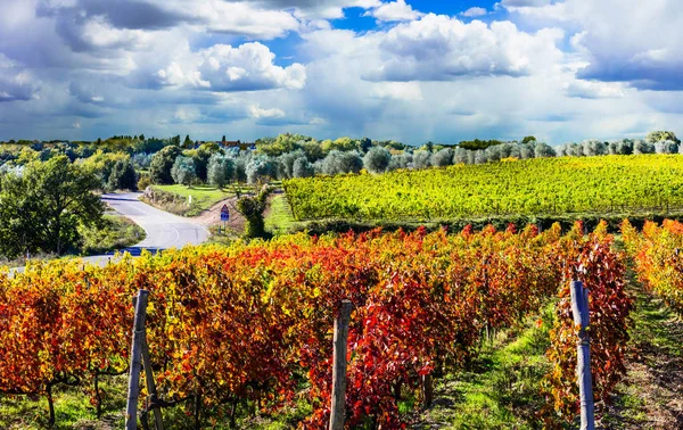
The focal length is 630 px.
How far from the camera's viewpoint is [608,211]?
157 ft

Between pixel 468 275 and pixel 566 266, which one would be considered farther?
pixel 468 275

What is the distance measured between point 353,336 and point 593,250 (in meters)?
4.09

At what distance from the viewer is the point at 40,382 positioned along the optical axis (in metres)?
10.4

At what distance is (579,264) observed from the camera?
9.32 metres

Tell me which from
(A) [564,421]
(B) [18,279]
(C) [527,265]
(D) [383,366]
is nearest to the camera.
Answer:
(D) [383,366]

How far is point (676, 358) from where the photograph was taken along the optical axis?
1201cm

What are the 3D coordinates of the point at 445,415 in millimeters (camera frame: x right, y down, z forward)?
(1528, 2948, 9289)

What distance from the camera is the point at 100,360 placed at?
34.6 ft

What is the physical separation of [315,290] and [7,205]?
43451mm

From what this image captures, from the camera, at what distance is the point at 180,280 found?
30.0 ft

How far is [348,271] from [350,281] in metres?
0.22

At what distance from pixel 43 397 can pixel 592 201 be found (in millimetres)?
46767

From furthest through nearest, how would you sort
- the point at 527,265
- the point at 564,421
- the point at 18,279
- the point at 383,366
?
the point at 527,265
the point at 18,279
the point at 564,421
the point at 383,366

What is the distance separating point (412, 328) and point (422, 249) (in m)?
11.1

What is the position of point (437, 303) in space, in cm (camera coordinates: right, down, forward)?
(159, 146, 1045)

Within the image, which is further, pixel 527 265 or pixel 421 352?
pixel 527 265

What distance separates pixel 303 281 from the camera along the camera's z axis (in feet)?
35.3

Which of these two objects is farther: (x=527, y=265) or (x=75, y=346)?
(x=527, y=265)

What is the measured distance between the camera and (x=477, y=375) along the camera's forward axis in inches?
441

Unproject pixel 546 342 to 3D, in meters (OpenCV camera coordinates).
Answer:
(4.38, 2.73, 13.49)

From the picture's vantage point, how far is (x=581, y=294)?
6.48m

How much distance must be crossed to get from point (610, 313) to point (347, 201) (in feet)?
141
